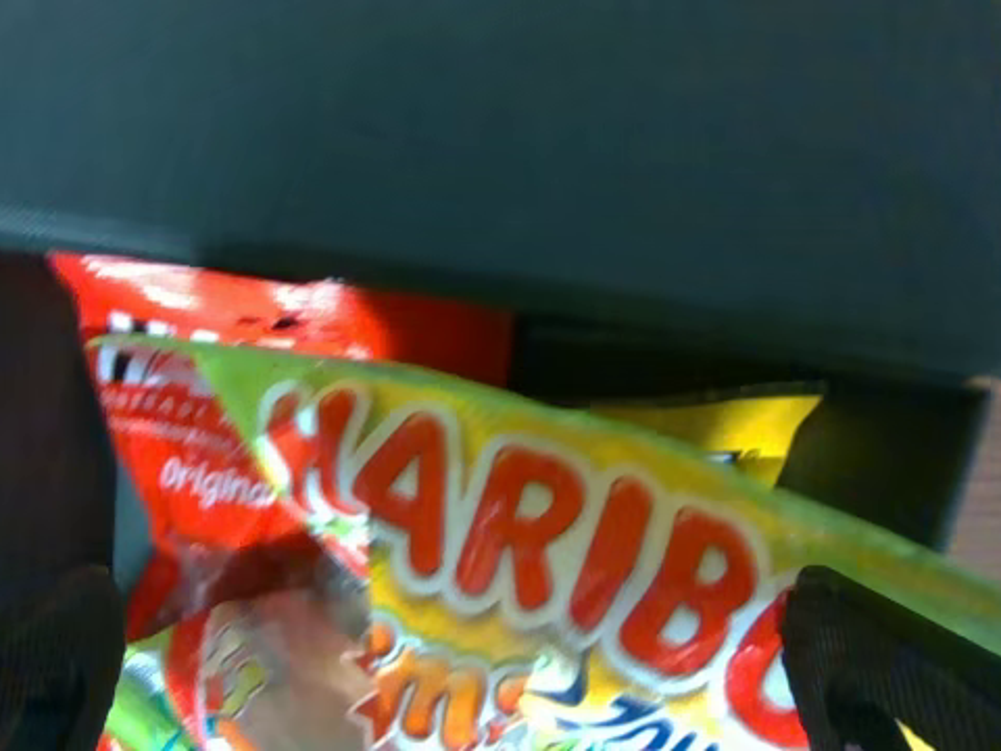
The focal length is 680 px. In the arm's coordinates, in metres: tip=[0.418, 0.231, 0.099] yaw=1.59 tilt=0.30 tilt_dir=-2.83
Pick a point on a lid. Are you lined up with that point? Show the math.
Lid: at (714, 170)
Spot straight below the gripper: (456, 582)
Error right in the image ≈ 0.042 m
Error up in the image ≈ 0.067 m
Image right, in the arm's axes = (cos(yaw), sin(yaw)) = (cos(1.59), sin(1.59)) = (-0.019, 1.000)
Image up, in the arm's axes = (-sin(yaw), cos(yaw)) = (-1.000, -0.019)
Move = error right * image right + error up * image up = 0.042 * (-0.019, 1.000) + 0.067 * (-1.000, -0.019) = (-0.068, 0.041) m
Target = tip + move = (0.418, 0.231) + (-0.068, 0.041) = (0.350, 0.272) m
Length of the move = sqrt((-0.068)^2 + 0.041^2) = 0.079 m
Lined up (within 0.02 m)? 0.079 >= 0.02, so no
